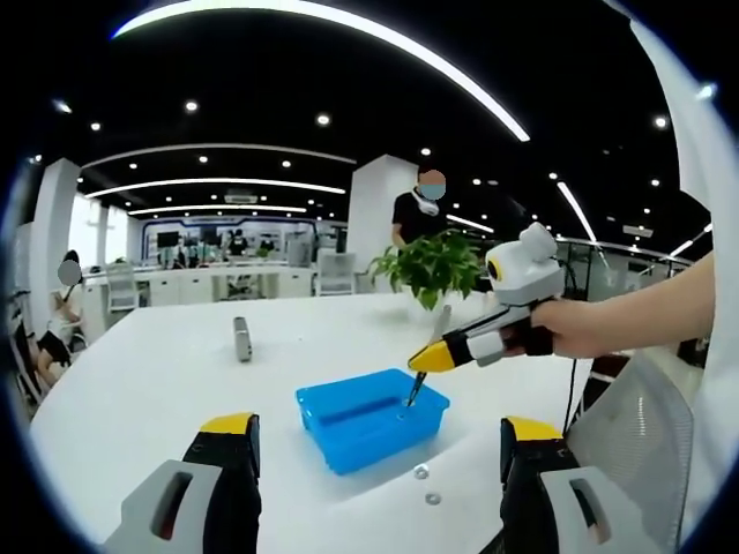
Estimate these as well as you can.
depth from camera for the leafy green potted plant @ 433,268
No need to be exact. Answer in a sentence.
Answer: Its depth is about 0.7m.
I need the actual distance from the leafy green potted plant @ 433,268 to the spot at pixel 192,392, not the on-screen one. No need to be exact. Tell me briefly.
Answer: Close to 0.7m.
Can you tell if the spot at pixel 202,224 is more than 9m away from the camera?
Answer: No.
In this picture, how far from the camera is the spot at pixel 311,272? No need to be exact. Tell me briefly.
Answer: Approximately 2.8m.
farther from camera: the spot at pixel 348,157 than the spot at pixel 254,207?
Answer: No.
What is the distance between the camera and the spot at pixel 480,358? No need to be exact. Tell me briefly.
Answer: Roughly 0.2m from the viewpoint.
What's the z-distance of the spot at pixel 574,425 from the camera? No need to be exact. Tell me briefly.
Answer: Around 0.3m.
